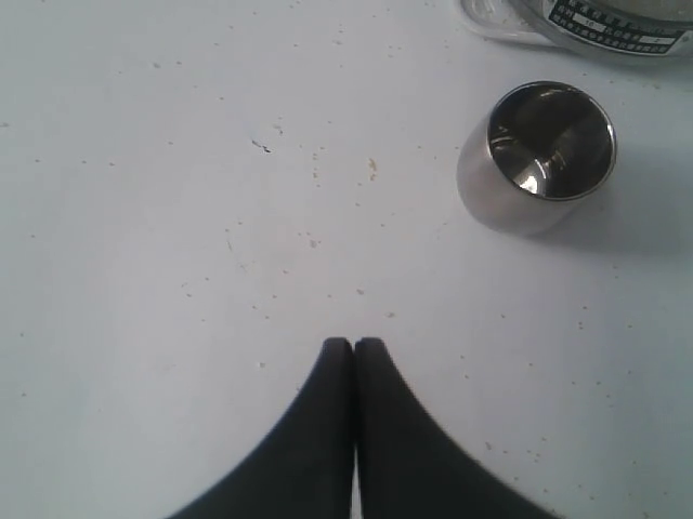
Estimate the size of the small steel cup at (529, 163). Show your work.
Real span ~ 9.0 cm
Opposite edges: (476, 217), (594, 100)
Apparent span = sqrt((594 - 476)**2 + (217 - 100)**2) = 166 px
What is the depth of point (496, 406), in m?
0.305
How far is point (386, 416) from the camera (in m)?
0.083
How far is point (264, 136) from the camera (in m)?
0.349
